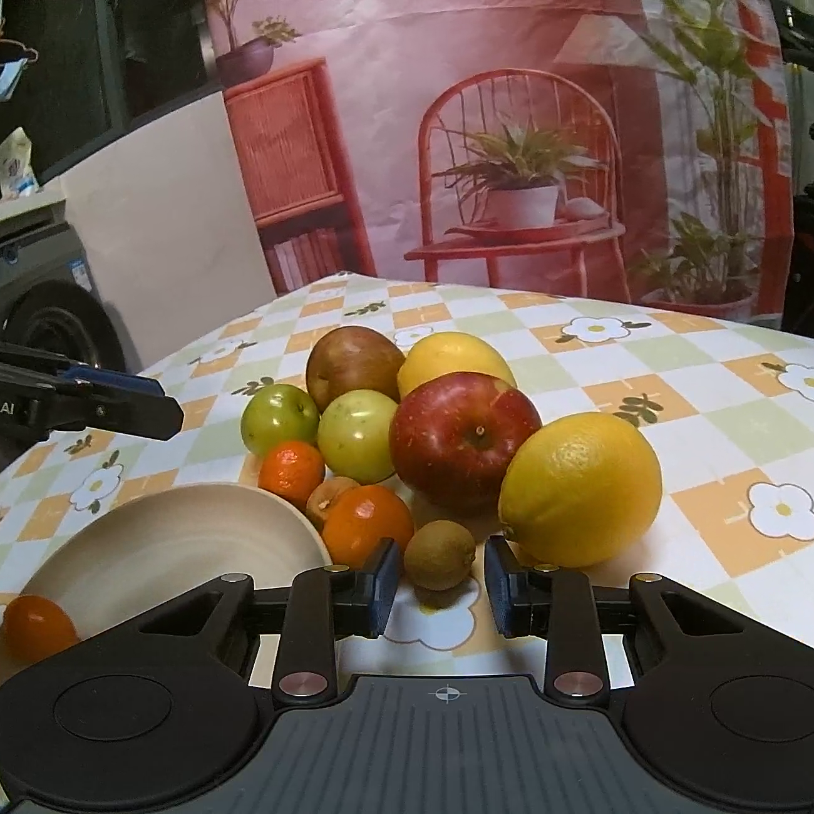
Using column numbers that increase to the right, is the column of the small brown kiwi @ <440, 552> the smaller number compared with the large lemon @ <583, 484>? Return JSON.
=> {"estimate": "yes"}
Does moving the red apple @ <458, 431> leftward, as the camera sees it, eat into the gap between it and the large lemon @ <583, 484>? Return JSON.
=> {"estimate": "no"}
